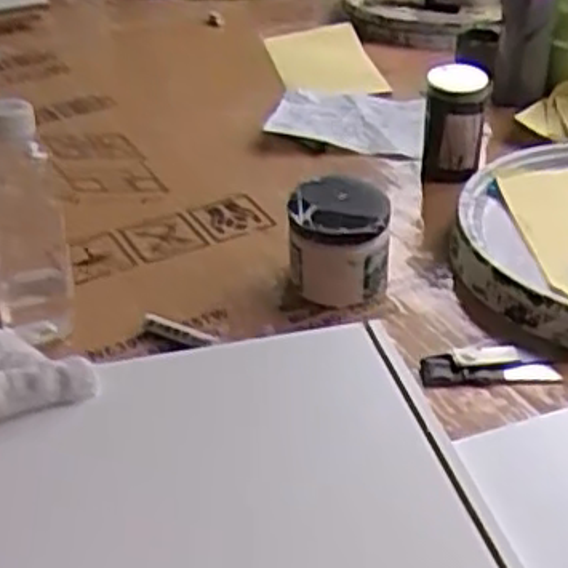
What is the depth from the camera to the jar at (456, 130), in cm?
86.0
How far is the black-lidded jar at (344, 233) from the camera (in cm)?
73.8
